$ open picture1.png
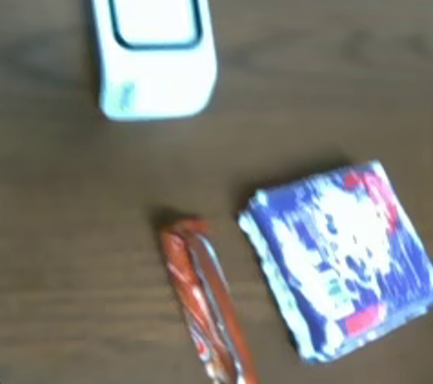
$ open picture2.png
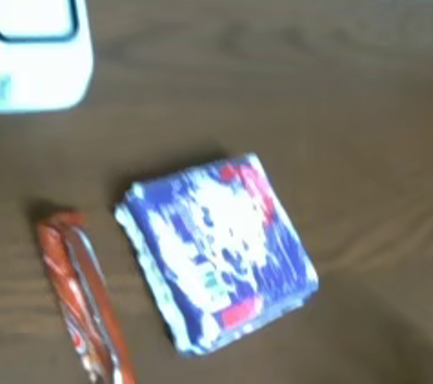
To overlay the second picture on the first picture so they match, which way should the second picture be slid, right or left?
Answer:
right
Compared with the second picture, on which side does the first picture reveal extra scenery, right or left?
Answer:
left
